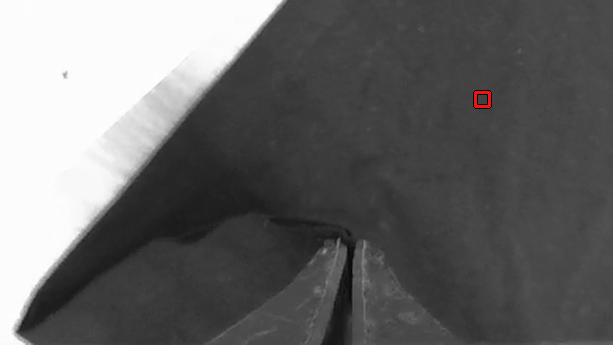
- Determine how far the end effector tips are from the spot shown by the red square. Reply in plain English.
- My estimate: 15.3cm.
